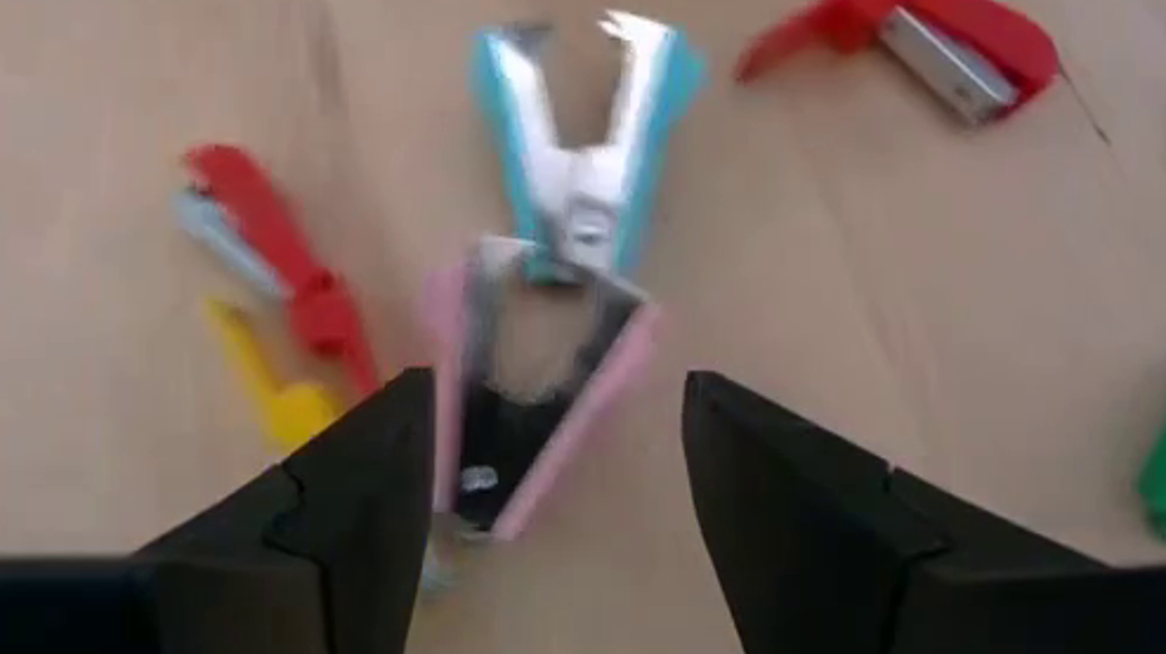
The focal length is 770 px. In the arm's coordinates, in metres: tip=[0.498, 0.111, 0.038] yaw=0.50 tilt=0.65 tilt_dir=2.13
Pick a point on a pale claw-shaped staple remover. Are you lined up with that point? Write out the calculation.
Pale claw-shaped staple remover: at (579, 190)
Going straight down, the gripper lands at: (559, 434)
Offset right in the image ≈ 0.005 m
Offset up in the image ≈ 0.049 m
Image right, in the arm's axes = (cos(yaw), sin(yaw)) = (cos(0.50), sin(0.50)) = (0.878, 0.479)
Image up, in the arm's axes = (-sin(yaw), cos(yaw)) = (-0.479, 0.878)
Move = offset right × image right + offset up × image up = 0.005 × (0.878, 0.479) + 0.049 × (-0.479, 0.878) = (-0.019, 0.045) m
Goal = tip + move = (0.498, 0.111) + (-0.019, 0.045) = (0.479, 0.156) m
Length of the move = √((-0.019)² + 0.045²) = 0.049 m
Lined up (within 0.02 m)? 0.049 ≥ 0.02, so no
